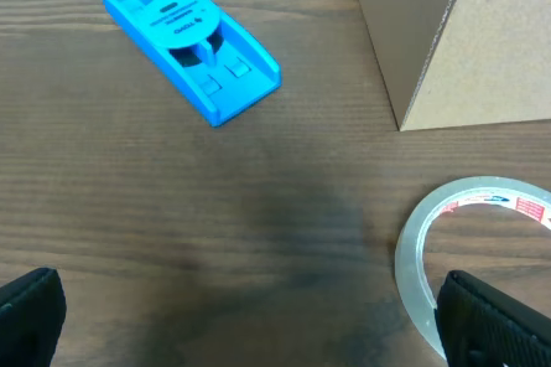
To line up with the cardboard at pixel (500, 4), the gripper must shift right.
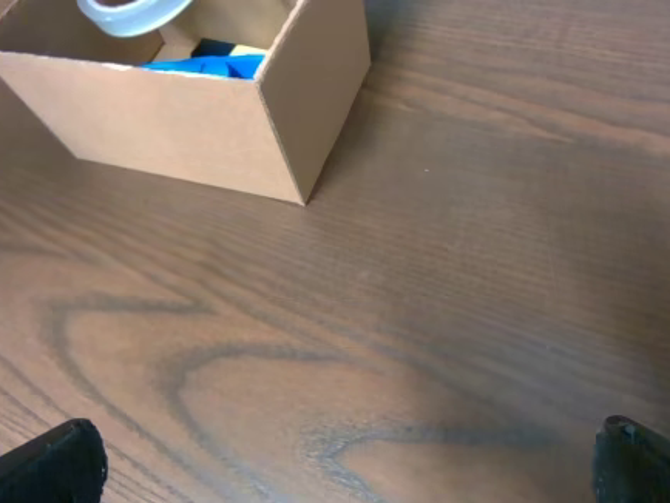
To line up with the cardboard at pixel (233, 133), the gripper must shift left.
